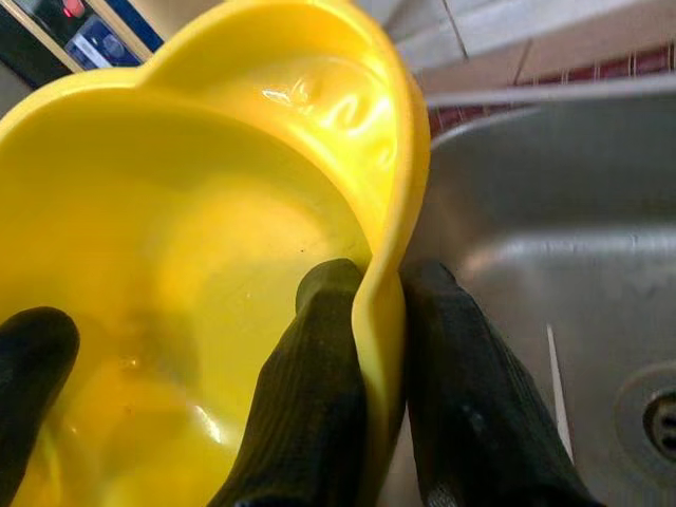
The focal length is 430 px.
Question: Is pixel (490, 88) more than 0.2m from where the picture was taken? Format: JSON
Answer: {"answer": true}

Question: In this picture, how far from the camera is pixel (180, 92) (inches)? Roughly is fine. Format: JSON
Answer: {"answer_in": 3}

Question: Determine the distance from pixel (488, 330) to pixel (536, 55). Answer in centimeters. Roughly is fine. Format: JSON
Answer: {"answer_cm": 32}

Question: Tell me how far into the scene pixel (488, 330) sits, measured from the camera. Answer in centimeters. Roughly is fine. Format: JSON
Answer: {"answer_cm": 7}

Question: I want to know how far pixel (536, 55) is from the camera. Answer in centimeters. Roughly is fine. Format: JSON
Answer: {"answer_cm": 31}

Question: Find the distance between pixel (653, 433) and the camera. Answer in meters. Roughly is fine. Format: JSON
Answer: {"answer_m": 0.27}

